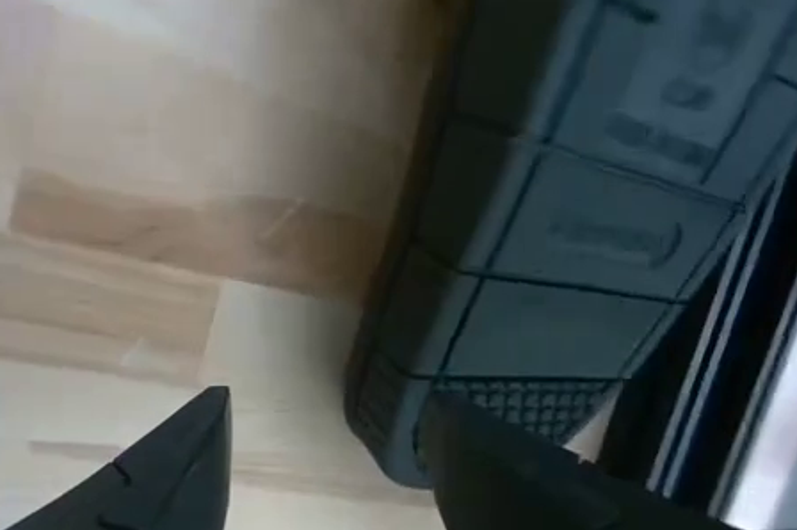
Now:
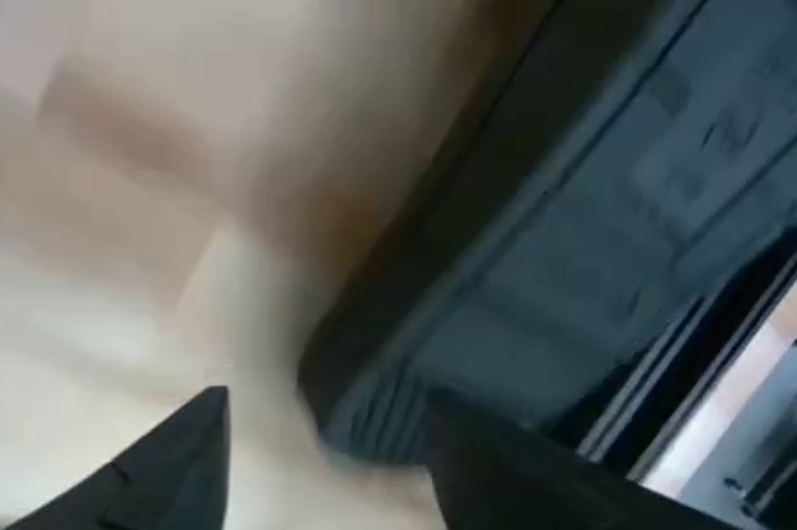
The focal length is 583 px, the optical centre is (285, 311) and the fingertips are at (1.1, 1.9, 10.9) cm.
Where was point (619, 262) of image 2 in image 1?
[646, 203]
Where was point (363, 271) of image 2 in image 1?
[376, 288]
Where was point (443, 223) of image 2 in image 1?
[444, 215]
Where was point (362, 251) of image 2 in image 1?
[371, 269]
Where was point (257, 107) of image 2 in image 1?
[225, 161]
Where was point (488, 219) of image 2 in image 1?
[485, 199]
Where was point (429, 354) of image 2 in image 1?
[465, 358]
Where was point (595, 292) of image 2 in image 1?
[626, 238]
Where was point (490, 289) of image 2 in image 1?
[506, 270]
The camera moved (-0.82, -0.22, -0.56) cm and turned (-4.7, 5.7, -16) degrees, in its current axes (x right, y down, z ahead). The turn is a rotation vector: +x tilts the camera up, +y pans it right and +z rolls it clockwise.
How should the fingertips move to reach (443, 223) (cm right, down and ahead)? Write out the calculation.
Same point in image 1: (444, 215)
Lens distortion: small
Without the rotation = (444, 215) rotated by (4.7, -5.7, 16) degrees = (412, 208)
Disparity in x = 412 − 443 = -31 px
Pixels from centre = 412 − 285 = 127 px
Depth = (focal length × move right − pixels from centre × move ahead) ÷ disparity = (583 × (-0.82) − 127 × (-0.56)) ÷ (-31) = (-478.06 − (-71.12)) ÷ (-31) = -406.94 ÷ (-31) = 13.1 cm
Right of the camera = (x − centre x) × depth ÷ focal length = (443 − 285) × 13.1 ÷ 583 = 3.6 cm
Down from the camera = (y − centre y) × depth ÷ focal length = (223 − 311) × 13.1 ÷ 583 = -2.0 cm
Offset = (right, down, depth) − fingertips = (3.6, -2.0, 13.1) − (1.1, 1.9, 10.9) = (2.5, -3.9, 2.2) cm
Would the fingertips close on that exact spot? no
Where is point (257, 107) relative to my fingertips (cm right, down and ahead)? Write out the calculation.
Same point in image 1: (225, 161)
Lens distortion: small
Without the rotation = (225, 161) rotated by (4.7, -5.7, 16) degrees = (216, 88)
Disparity in x = 216 − 257 = -41 px
Pixels from centre = 216 − 285 = -69 px
Depth = (focal length × move right − pixels from centre × move ahead) ÷ disparity = (583 × (-0.82) − (-69) × (-0.56)) ÷ (-41) = (-478.06 − 38.64) ÷ (-41) = -516.7 ÷ (-41) = 12.6 cm
Right of the camera = (x − centre x) × depth ÷ focal length = (257 − 285) × 12.6 ÷ 583 = -0.6 cm
Down from the camera = (y − centre y) × depth ÷ focal length = (107 − 311) × 12.6 ÷ 583 = -4.4 cm
Offset = (right, down, depth) − fingertips = (-0.6, -4.4, 12.6) − (1.1, 1.9, 10.9) = (-1.7, -6.3, 1.7) cm
Would the fingertips close on that exact spot? no
